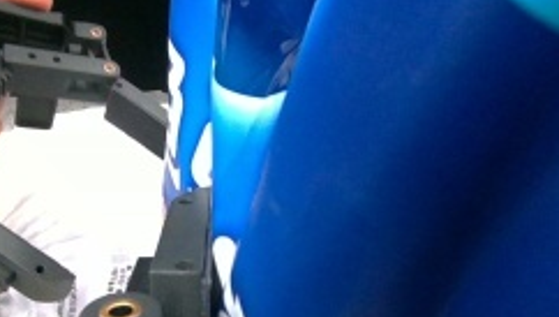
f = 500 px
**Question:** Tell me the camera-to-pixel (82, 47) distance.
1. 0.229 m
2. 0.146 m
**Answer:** 1. 0.229 m

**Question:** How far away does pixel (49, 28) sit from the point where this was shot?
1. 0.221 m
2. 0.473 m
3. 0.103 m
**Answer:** 1. 0.221 m

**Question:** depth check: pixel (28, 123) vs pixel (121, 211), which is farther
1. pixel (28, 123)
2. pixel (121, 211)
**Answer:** 2. pixel (121, 211)

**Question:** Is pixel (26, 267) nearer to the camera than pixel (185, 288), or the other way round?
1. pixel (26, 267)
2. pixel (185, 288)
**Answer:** 2. pixel (185, 288)

